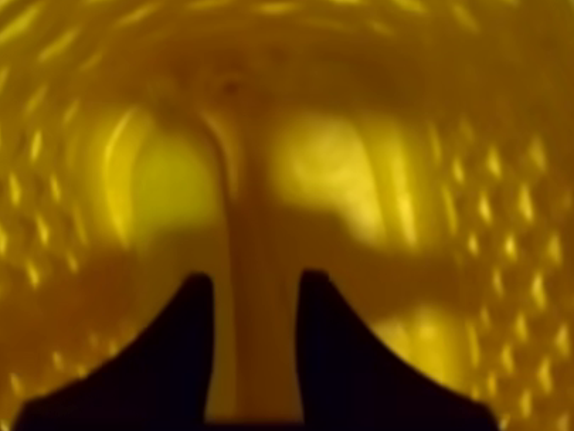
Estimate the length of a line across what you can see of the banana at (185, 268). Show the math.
Real size ≈ 4.0 cm
Opposite edges: (133, 272), (231, 266)
Size in the image = √((231 − 133)² + (272 − 266)²) = 98 px
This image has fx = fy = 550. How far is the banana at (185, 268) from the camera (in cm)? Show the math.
Depth = focal length × real size ÷ size in the image = 550 × 4.0 ÷ 98 = 22.4 cm
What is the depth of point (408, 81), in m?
0.201
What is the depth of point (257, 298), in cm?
21.9
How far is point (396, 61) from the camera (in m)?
0.200
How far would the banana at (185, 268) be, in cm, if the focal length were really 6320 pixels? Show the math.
Depth = focal length × real size ÷ size in the image = 6320 × 4.0 ÷ 98 = 258.0 cm
